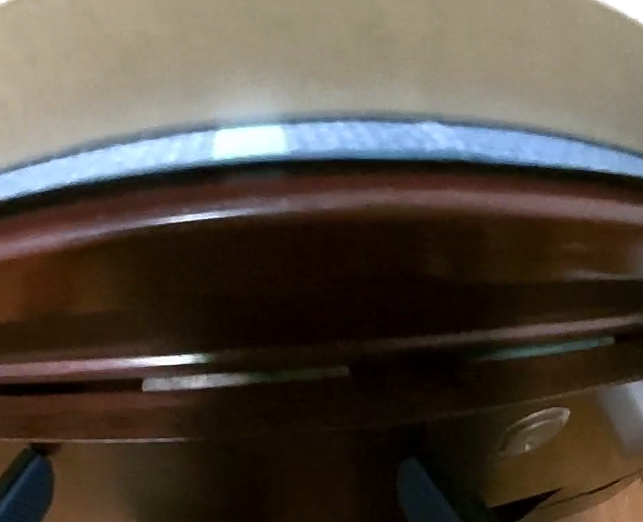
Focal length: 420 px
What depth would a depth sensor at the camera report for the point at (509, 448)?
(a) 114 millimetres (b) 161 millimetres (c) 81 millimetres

(a) 114 millimetres

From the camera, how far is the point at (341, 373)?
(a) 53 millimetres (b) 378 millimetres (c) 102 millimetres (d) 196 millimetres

(c) 102 millimetres

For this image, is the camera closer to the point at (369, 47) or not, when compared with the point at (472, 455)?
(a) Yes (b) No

(a) Yes

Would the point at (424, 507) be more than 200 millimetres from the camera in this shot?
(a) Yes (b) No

(b) No

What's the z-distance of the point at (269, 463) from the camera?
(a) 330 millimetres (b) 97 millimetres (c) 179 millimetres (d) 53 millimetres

(b) 97 millimetres

